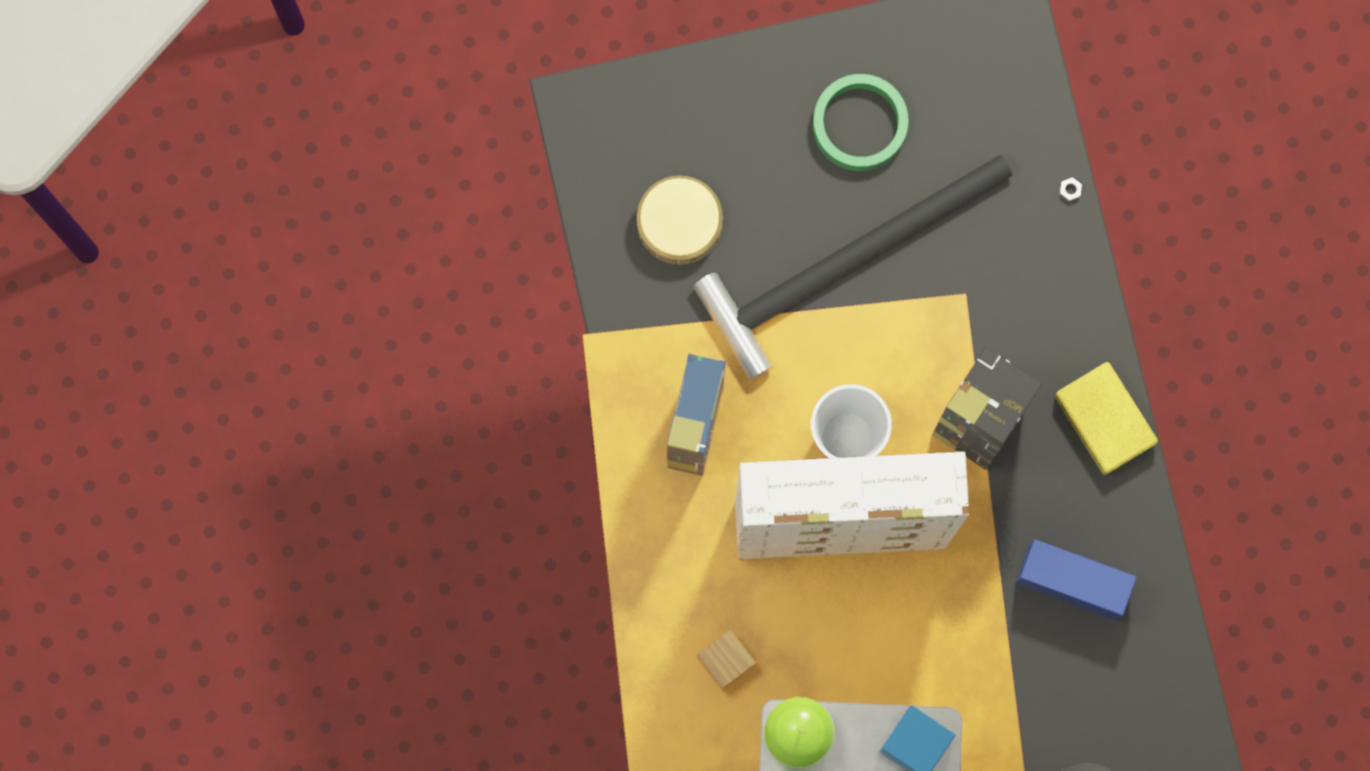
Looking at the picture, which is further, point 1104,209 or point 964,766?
point 1104,209

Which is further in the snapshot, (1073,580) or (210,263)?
(210,263)

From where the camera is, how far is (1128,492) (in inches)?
138.32

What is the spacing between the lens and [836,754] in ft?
10.792

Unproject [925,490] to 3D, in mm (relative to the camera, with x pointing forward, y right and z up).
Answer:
(3215, 218, -95)

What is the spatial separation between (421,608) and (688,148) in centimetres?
94.6

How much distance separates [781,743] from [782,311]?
0.493m

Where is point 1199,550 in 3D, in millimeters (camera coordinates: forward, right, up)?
(4307, 624, -200)

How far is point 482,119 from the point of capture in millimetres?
4387

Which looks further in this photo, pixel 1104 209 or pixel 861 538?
pixel 1104 209

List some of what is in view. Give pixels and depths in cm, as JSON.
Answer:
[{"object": "sponge", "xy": [1105, 419], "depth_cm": 349.4}, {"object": "cube", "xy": [917, 742], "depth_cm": 324.2}]

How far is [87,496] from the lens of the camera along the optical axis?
4315 mm

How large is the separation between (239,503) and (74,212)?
16.40 inches

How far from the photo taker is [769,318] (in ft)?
11.559

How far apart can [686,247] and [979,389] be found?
1.175 feet

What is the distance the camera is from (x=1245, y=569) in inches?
169.44

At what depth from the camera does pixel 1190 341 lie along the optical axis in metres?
4.346

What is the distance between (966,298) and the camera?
354.2 cm
